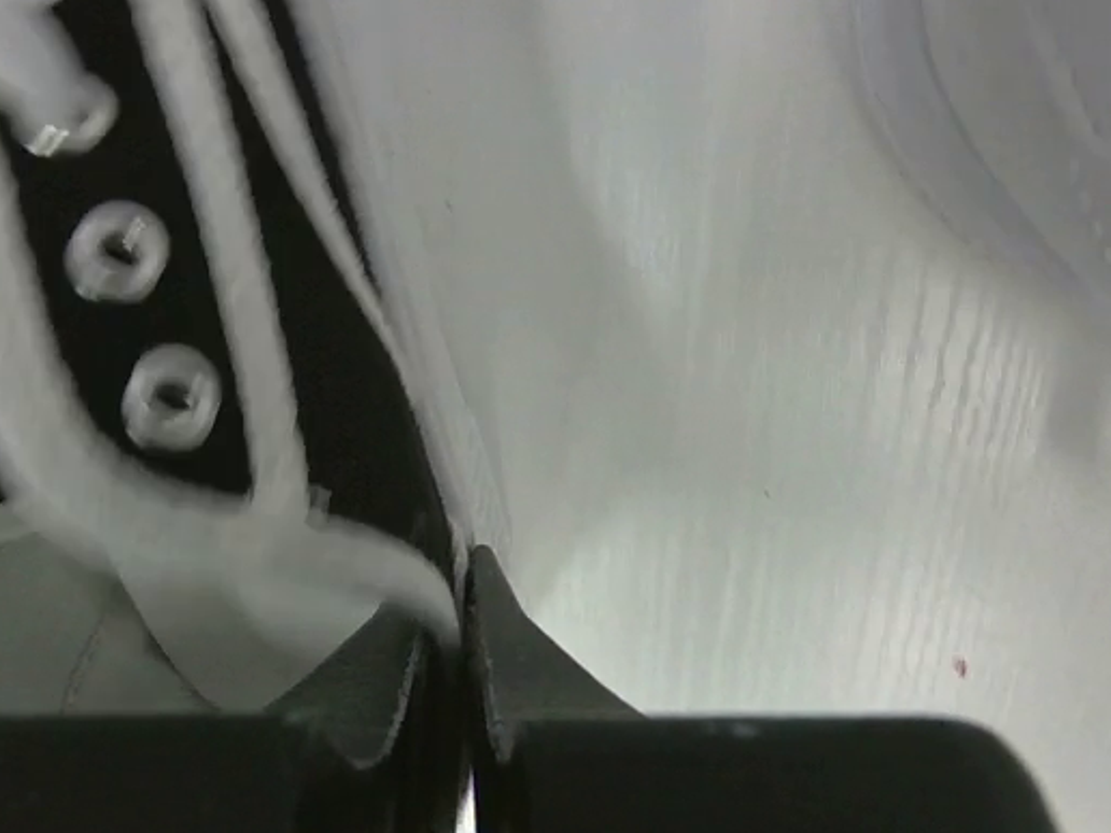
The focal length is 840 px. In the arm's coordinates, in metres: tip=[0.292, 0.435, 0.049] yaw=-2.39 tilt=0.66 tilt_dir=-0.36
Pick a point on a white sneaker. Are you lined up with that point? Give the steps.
White sneaker: at (106, 360)
Spot straight below the gripper: (502, 504)
Error right in the picture ≈ -0.042 m
Error up in the picture ≈ 0.040 m
Picture right, in the arm's axes = (cos(yaw), sin(yaw)) = (cos(-2.39), sin(-2.39)) = (-0.731, -0.683)
Picture up, in the arm's axes = (-sin(yaw), cos(yaw)) = (0.683, -0.731)
Move = error right × picture right + error up × picture up = -0.042 × (-0.731, -0.683) + 0.040 × (0.683, -0.731) = (0.058, -0.001) m
New position = tip + move = (0.292, 0.435) + (0.058, -0.001) = (0.350, 0.434) m
Distance to move = √(0.058² + (-0.001)²) = 0.058 m
Lined up (within 0.02 m)? 0.058 ≥ 0.02, so no
